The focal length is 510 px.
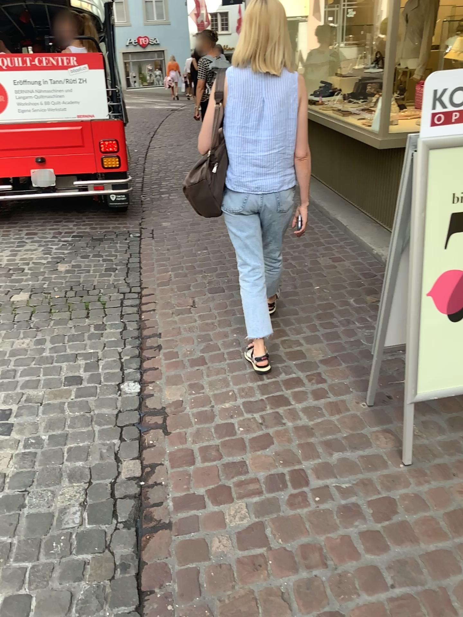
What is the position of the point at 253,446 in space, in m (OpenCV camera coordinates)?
(0.09, 0.59, 2.09)

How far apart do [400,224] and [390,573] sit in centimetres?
112

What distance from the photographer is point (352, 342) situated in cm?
273

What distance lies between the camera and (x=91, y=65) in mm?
4125

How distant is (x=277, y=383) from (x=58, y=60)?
126 inches

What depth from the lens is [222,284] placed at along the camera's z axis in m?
3.51

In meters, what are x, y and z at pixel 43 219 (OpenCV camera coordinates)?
(-1.75, -0.77, 4.80)

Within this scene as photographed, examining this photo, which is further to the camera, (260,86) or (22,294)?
(22,294)

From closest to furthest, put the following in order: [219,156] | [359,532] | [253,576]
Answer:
[253,576] < [359,532] < [219,156]

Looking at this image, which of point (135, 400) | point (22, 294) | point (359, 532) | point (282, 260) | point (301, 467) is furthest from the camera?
point (282, 260)

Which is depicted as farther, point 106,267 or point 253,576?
point 106,267

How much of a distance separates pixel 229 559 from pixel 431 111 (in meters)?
1.55

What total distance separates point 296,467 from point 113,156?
3368 millimetres

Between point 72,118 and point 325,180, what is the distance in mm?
2224

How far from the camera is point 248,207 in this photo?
231 cm

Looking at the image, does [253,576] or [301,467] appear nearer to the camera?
[253,576]

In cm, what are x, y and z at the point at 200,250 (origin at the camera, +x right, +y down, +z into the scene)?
(-24, -41, 409)

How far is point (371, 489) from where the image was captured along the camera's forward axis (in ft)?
6.07

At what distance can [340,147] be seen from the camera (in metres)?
4.00

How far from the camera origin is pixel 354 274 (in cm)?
348

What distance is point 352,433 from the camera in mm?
2111

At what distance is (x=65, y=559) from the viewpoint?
5.45ft

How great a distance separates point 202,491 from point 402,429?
30.9 inches
